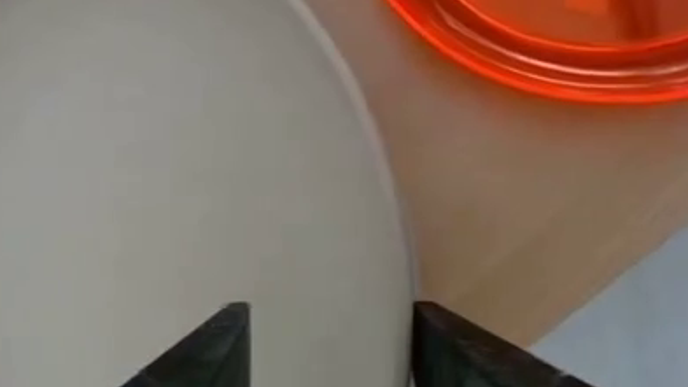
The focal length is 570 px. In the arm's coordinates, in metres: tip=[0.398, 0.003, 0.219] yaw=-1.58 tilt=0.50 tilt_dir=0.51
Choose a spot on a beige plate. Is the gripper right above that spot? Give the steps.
Beige plate: pixel (109, 179)
Where the gripper would land: (358, 326)
Offset right in the image: about -0.080 m
Offset up in the image: about 0.042 m
Image right, in the arm's axes = (cos(yaw), sin(yaw)) = (cos(-1.58), sin(-1.58)) = (-0.009, -1.000)
Image up, in the arm's axes = (-sin(yaw), cos(yaw)) = (1.000, -0.009)
Move = offset right * image right + offset up * image up = -0.080 * (-0.009, -1.000) + 0.042 * (1.000, -0.009) = (0.043, 0.080) m
New position = tip + move = (0.398, 0.003) + (0.043, 0.080) = (0.441, 0.083) m
Distance to move = sqrt(0.043^2 + 0.080^2) = 0.091 m
Lined up (within 0.02 m)? 0.091 >= 0.02, so no
